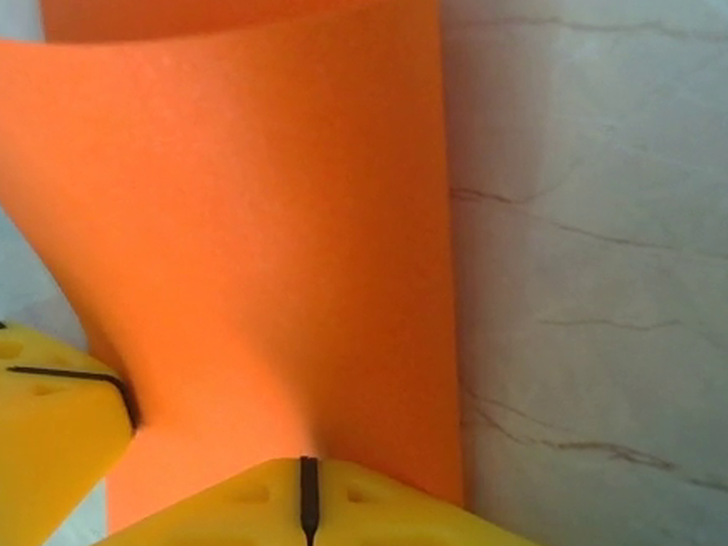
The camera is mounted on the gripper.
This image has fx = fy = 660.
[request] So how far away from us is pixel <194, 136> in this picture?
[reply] Around 0.078 metres.
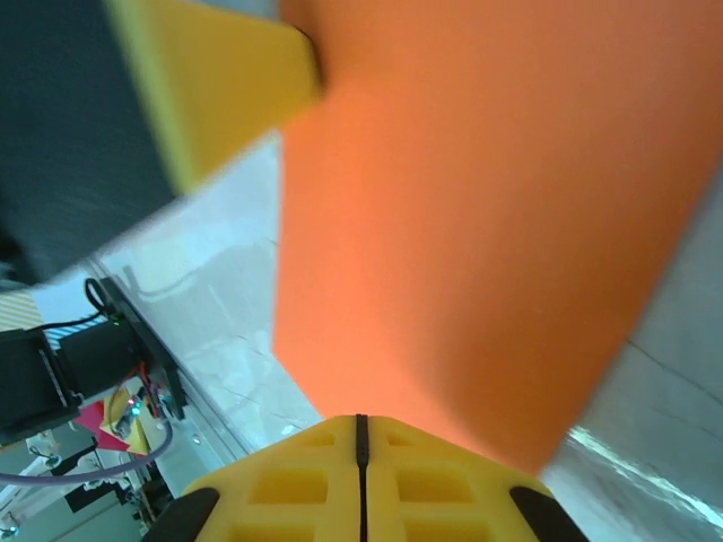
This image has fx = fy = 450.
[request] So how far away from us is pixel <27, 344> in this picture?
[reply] Around 0.368 metres.
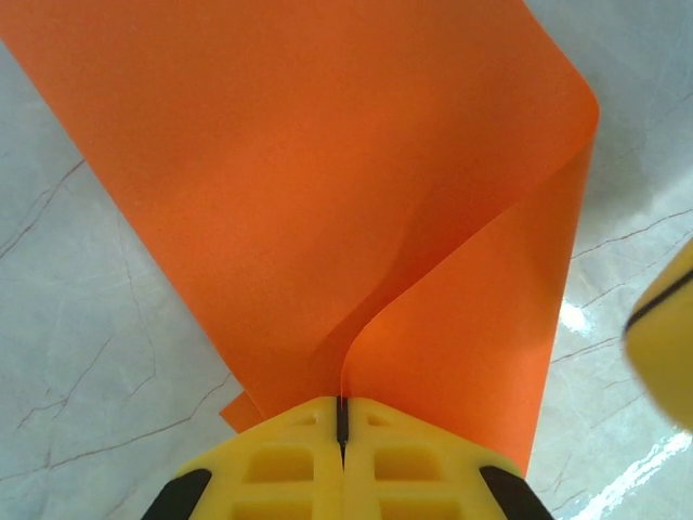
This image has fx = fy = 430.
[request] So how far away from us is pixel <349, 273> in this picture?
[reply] Around 0.093 metres.
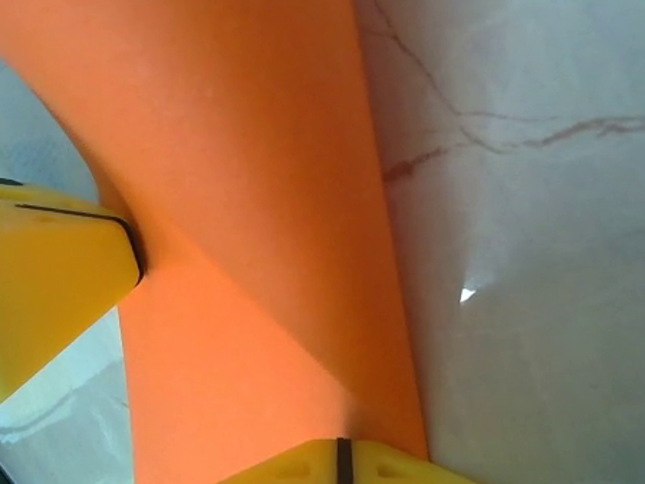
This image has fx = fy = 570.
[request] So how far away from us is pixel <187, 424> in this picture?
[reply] Around 0.136 metres.
